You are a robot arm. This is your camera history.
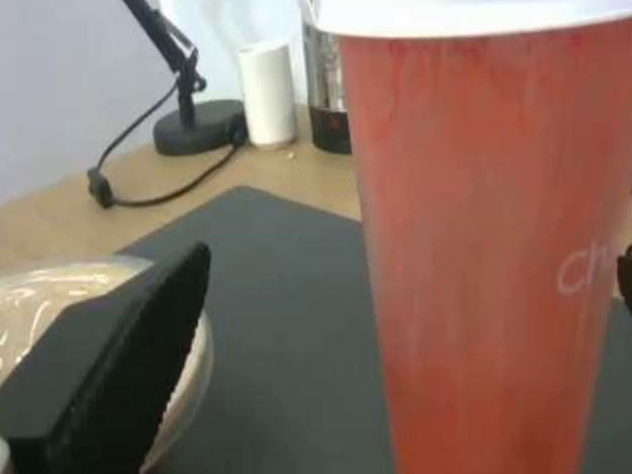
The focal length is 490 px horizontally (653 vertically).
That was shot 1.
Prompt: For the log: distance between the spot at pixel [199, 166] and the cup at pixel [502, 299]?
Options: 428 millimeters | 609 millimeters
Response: 609 millimeters

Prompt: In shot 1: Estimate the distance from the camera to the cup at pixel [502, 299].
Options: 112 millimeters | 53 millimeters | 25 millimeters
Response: 112 millimeters

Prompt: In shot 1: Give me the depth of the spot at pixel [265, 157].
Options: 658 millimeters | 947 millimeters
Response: 658 millimeters

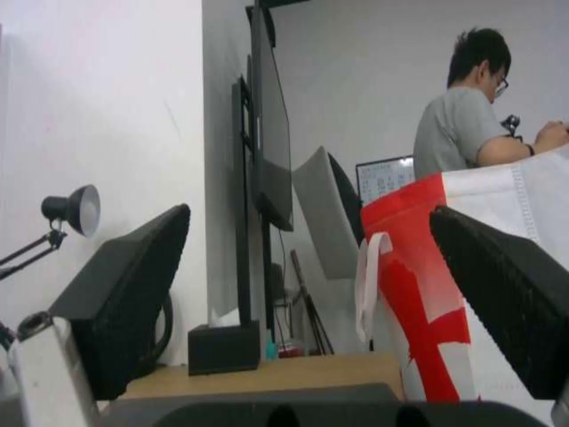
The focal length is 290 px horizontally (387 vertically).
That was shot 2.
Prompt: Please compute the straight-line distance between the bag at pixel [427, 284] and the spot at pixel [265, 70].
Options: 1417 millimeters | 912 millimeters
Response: 912 millimeters

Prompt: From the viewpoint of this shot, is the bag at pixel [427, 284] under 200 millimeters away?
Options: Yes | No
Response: No

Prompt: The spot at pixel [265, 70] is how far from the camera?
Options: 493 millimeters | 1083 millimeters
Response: 1083 millimeters

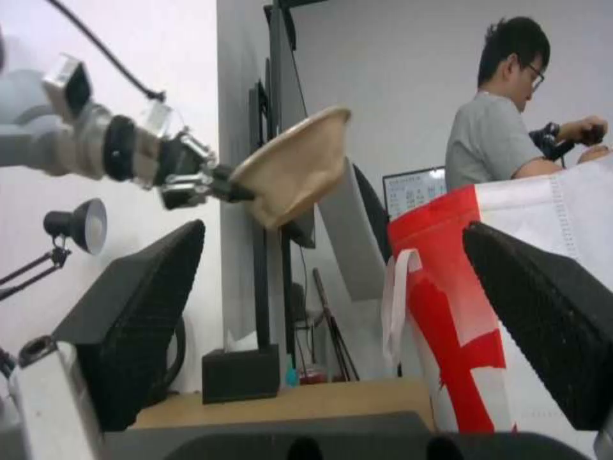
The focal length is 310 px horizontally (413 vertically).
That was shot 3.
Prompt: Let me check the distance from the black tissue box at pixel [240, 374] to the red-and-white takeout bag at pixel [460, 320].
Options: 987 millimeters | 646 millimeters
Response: 646 millimeters

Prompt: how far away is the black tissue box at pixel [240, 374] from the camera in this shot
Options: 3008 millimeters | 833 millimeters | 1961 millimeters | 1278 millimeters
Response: 833 millimeters

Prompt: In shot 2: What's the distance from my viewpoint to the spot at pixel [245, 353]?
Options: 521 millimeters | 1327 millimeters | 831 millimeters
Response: 831 millimeters

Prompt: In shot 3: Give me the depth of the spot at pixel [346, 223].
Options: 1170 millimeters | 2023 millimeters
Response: 2023 millimeters

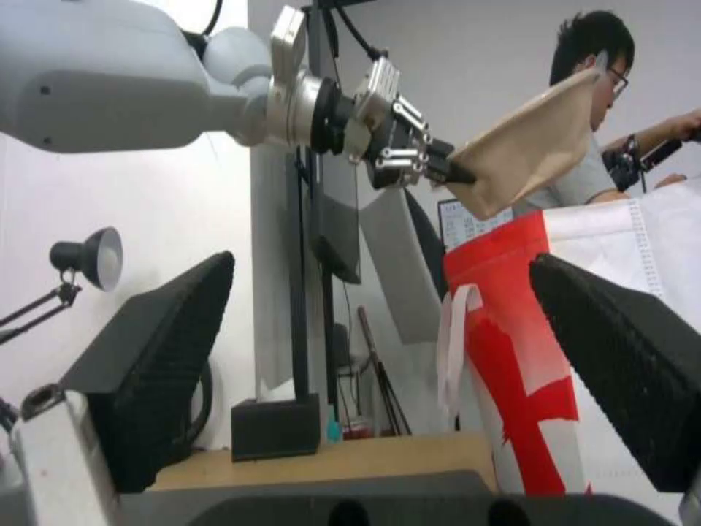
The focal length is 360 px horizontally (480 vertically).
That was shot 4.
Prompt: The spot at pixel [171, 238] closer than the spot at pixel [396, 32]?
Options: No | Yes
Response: Yes

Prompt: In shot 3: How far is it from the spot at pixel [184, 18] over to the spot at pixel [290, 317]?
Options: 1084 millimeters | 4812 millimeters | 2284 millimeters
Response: 1084 millimeters

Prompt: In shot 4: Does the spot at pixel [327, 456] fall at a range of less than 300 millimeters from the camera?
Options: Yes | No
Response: No

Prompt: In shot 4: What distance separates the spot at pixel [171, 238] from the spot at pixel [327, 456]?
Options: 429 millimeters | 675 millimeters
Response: 675 millimeters

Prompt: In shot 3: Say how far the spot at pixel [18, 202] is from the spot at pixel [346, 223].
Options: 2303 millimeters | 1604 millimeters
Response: 1604 millimeters

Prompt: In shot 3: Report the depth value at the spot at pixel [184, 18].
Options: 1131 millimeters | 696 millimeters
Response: 1131 millimeters

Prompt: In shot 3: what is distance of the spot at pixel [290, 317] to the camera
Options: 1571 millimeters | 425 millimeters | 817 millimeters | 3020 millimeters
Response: 1571 millimeters

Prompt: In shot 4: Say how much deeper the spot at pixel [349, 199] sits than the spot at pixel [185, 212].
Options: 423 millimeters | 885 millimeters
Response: 423 millimeters

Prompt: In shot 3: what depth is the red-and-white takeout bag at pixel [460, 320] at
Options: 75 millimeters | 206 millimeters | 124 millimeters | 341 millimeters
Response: 341 millimeters

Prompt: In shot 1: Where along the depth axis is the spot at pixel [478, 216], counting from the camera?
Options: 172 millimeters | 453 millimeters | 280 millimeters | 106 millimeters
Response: 106 millimeters

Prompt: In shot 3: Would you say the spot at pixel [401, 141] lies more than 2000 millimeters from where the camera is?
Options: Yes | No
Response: Yes

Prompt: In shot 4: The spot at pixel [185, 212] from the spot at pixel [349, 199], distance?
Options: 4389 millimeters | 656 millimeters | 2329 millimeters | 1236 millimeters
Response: 656 millimeters

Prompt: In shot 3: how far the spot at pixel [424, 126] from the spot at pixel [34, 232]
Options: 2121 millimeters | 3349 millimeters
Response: 3349 millimeters

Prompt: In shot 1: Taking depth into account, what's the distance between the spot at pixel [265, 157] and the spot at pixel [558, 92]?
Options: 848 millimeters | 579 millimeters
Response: 579 millimeters

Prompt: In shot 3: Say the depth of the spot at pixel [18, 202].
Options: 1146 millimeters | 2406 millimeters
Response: 1146 millimeters

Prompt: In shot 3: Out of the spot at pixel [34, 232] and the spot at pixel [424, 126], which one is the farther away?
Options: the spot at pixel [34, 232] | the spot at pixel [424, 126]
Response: the spot at pixel [424, 126]

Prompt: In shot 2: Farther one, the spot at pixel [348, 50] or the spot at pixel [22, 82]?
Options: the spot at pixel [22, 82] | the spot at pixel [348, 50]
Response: the spot at pixel [348, 50]

